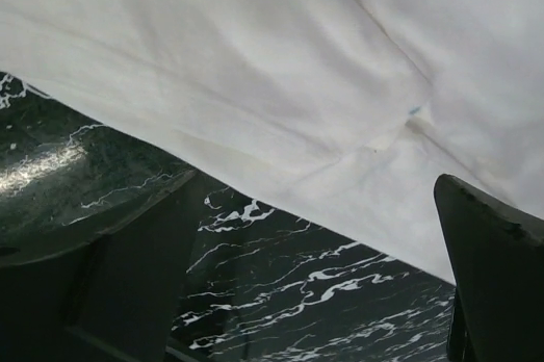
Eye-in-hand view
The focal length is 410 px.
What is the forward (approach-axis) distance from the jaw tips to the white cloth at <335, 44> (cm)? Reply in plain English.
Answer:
Around 9.1 centimeters to go.
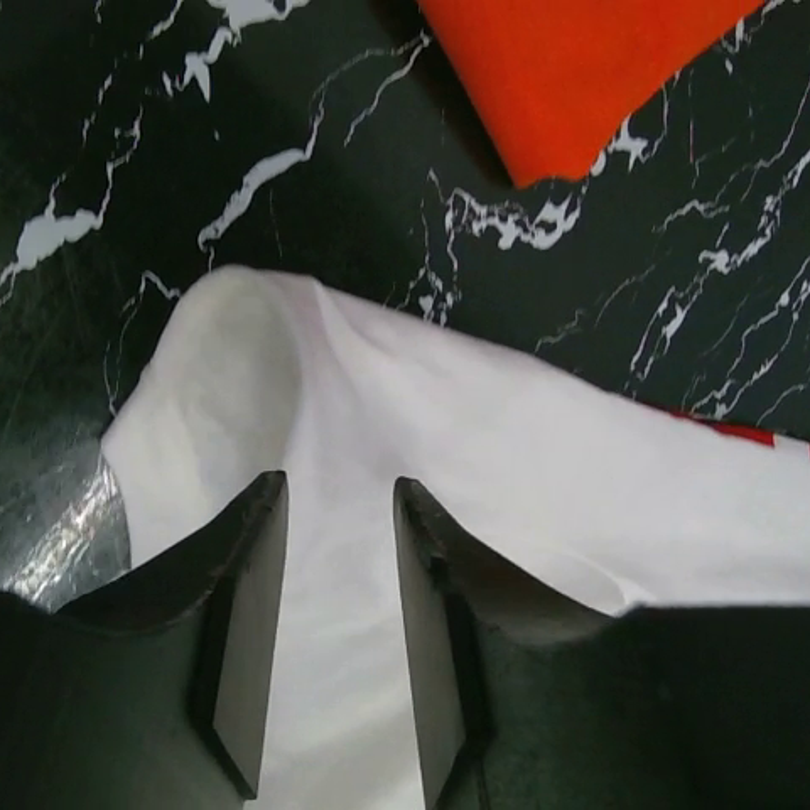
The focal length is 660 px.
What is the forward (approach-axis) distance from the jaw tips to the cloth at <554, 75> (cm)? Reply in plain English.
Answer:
Around 16.2 centimeters to go.
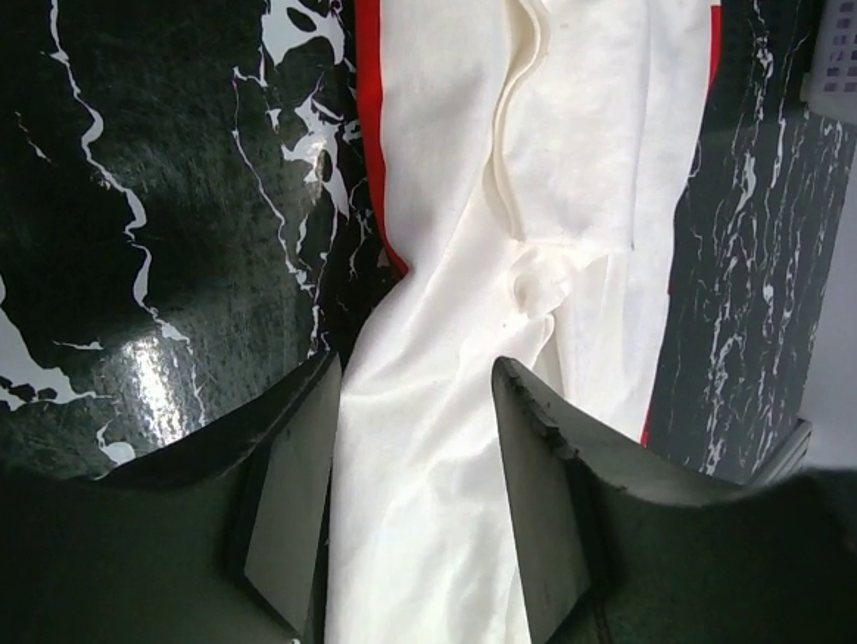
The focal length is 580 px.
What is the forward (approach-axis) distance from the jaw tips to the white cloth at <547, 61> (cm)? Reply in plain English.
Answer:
Around 12.5 centimeters to go.
